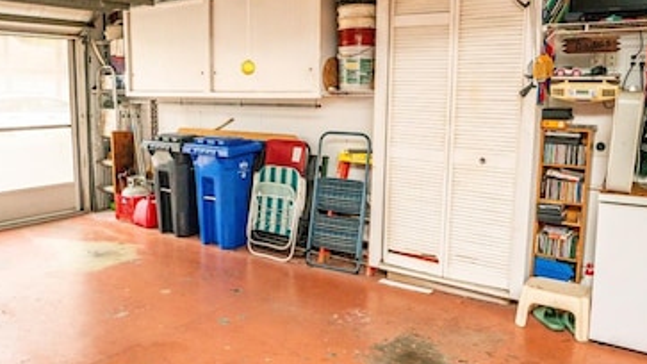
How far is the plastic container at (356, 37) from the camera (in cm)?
425.4
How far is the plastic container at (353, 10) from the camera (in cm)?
421.5
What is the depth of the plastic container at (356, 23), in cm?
425.0
